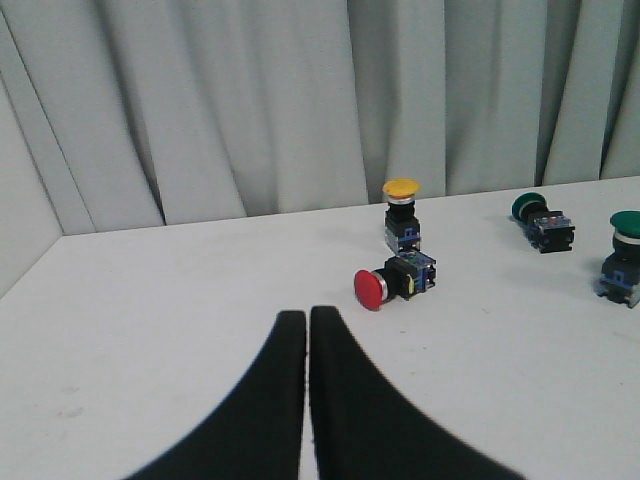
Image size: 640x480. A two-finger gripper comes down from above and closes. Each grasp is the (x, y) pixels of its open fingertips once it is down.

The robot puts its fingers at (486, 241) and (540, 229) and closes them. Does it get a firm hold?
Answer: No

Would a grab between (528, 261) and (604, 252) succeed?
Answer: No

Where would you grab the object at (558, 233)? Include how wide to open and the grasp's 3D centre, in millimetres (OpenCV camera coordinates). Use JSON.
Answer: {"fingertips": [[522, 249], [585, 237]], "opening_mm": 70, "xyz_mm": [246, 27, 518]}

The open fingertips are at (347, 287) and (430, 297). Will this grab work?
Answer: Yes

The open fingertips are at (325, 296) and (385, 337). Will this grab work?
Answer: No

